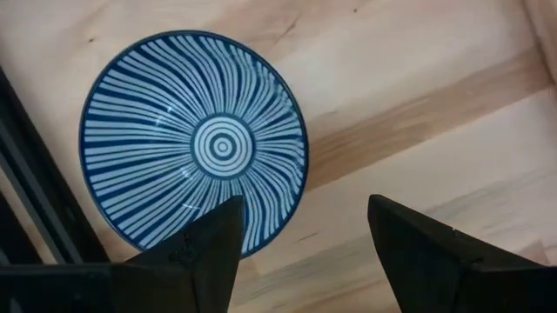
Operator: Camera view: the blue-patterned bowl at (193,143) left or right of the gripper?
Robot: left
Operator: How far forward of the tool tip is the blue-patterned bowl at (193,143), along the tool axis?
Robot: approximately 3.2 in
